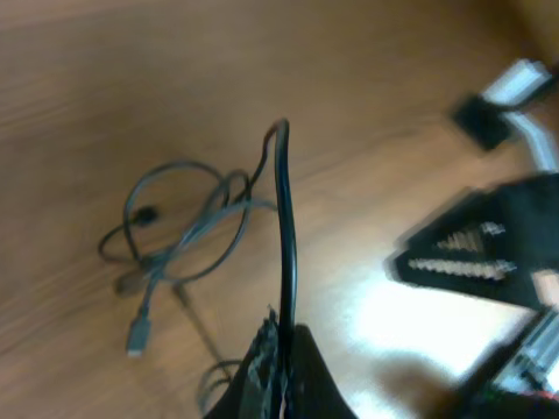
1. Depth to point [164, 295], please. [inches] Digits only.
14.3
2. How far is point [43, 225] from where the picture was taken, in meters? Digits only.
0.339
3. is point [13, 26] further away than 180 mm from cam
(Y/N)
Y
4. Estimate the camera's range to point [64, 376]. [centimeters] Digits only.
32.0
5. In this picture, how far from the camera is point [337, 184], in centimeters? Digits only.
45.9
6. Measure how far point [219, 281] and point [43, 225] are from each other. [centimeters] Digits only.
16.5
